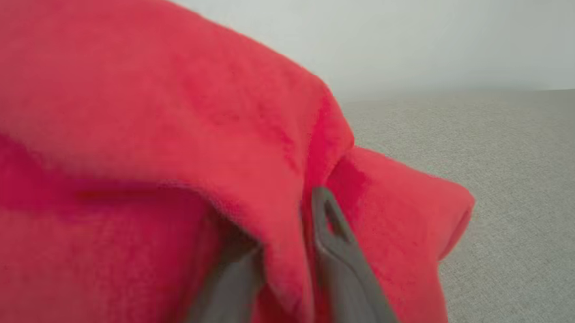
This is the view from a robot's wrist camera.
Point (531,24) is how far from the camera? 48 cm
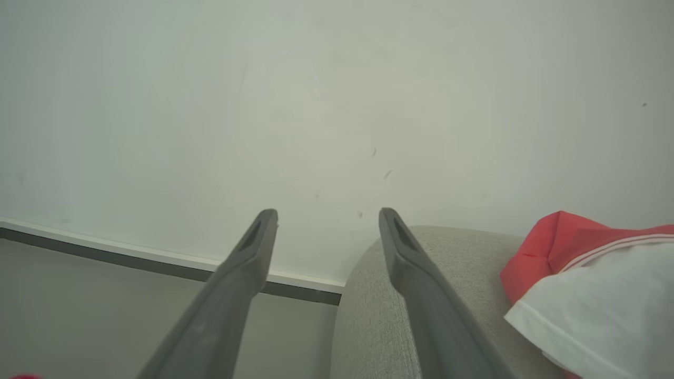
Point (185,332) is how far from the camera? 6 cm
